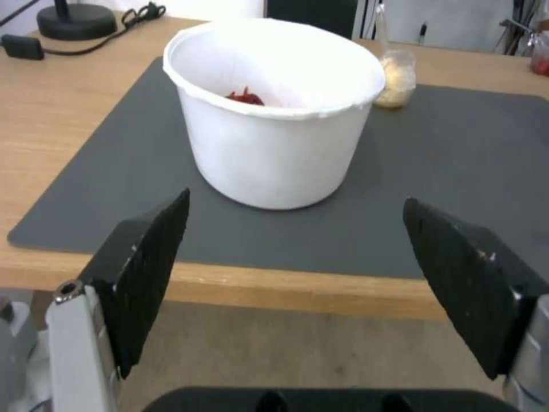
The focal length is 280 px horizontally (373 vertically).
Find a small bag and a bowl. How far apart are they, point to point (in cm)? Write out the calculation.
Small bag: at (396, 80), depth ≈ 44.0 cm
Bowl: at (274, 126), depth ≈ 21.9 cm
Difference across the image ≈ 22.2 cm
Depth difference = 44.0 − 21.9 = 22.1 cm
Distance = √(difference across the image² + depth difference²) = √(22.2² + 22.1²) = 31.3 cm
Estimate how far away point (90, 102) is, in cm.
39.8
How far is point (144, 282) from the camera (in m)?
0.090
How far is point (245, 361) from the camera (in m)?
1.010
